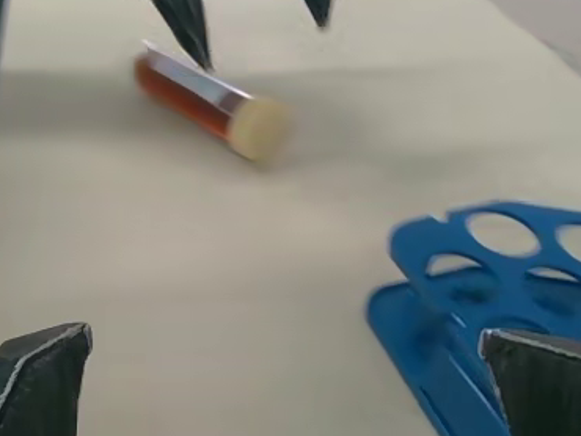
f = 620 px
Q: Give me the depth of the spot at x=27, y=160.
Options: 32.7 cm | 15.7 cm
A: 32.7 cm
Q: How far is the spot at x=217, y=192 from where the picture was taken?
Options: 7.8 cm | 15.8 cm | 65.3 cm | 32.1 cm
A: 32.1 cm
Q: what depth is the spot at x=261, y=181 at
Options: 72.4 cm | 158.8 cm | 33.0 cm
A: 33.0 cm
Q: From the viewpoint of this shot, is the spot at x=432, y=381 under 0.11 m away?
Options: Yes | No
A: No
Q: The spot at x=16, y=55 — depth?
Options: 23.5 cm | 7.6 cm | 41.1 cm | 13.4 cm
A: 41.1 cm
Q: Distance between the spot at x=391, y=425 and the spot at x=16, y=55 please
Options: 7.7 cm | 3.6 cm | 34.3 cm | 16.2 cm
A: 34.3 cm
